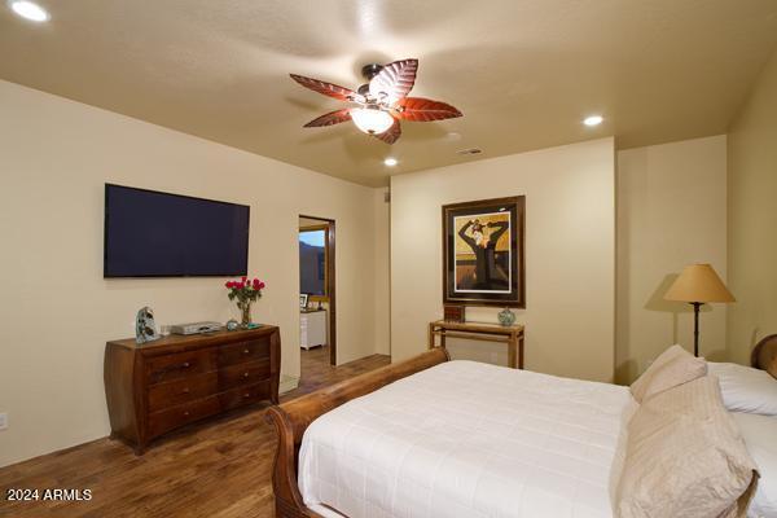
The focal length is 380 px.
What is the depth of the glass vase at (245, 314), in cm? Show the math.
Edge pixels: (245, 301), (245, 328)
True size ≈ 26.3 cm
Size in the image = 328 − 301 = 27 px
Distance = focal length × true size / size in the image = 380 × 26.3 / 27 = 370.1 cm
